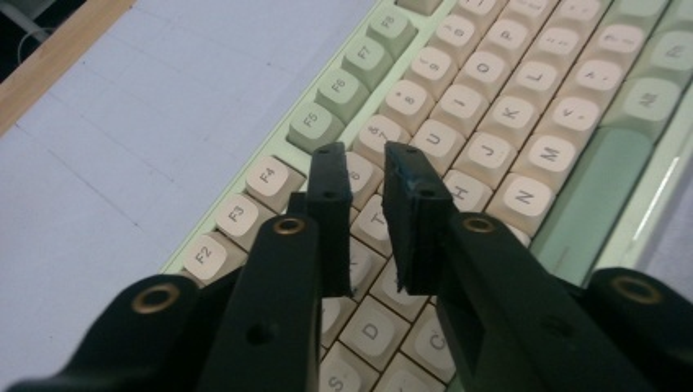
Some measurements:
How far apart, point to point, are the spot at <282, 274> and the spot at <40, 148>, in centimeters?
22.7 cm
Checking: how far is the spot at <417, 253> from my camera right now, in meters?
0.084 m
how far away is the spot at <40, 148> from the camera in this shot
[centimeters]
20.6 cm
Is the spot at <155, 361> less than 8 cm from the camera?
Yes
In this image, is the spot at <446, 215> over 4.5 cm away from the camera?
Yes
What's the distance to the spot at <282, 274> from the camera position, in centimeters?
6.1 cm
